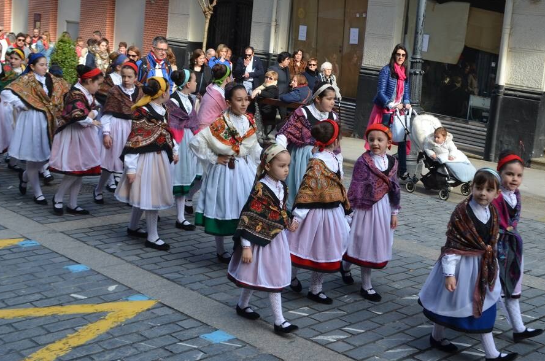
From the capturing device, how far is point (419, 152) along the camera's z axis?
1186 cm

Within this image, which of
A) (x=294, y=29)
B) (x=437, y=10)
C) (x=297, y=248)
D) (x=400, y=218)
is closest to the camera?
(x=297, y=248)

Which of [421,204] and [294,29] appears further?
[294,29]

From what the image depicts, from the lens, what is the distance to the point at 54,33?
26981 mm

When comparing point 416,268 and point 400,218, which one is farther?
point 400,218

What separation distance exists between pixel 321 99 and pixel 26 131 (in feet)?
13.4

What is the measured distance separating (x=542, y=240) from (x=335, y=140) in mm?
3790

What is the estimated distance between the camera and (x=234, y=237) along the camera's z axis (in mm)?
6082

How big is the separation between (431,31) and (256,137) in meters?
9.47

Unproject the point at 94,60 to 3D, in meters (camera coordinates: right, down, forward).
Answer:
(-3.86, -2.61, 17.28)

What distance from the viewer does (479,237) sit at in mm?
5488

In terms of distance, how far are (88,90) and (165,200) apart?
6.70 ft

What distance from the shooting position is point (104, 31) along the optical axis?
24396mm

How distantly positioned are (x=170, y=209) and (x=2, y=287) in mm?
3495

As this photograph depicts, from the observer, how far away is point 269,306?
6.68 m

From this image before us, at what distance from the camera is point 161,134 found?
821 cm

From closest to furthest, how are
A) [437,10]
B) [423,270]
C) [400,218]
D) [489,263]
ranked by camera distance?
[489,263], [423,270], [400,218], [437,10]

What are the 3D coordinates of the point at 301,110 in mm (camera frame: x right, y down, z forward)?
(305, -735, 8244)

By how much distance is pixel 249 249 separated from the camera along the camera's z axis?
5954mm

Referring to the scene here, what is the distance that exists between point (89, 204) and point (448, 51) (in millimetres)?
8675

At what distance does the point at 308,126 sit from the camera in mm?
8209

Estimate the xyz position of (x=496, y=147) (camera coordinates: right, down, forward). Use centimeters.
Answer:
(416, -62, 1448)

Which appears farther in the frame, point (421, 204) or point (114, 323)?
point (421, 204)
